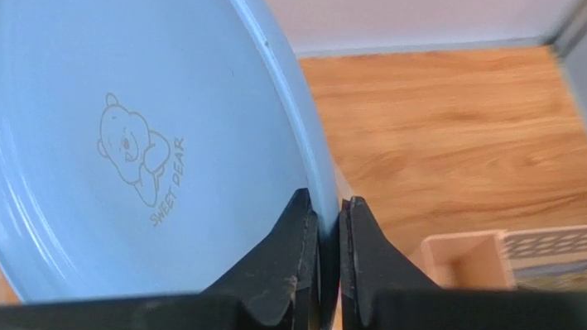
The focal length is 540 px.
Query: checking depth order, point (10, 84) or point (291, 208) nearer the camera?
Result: Looks like point (291, 208).
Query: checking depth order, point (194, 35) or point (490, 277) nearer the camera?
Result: Looks like point (194, 35).
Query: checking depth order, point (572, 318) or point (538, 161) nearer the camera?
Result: Looks like point (572, 318).
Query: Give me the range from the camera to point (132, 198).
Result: Around 21 centimeters.
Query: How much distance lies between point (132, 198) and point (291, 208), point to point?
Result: 10 centimeters
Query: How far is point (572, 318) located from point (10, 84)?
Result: Estimated: 23 centimeters.
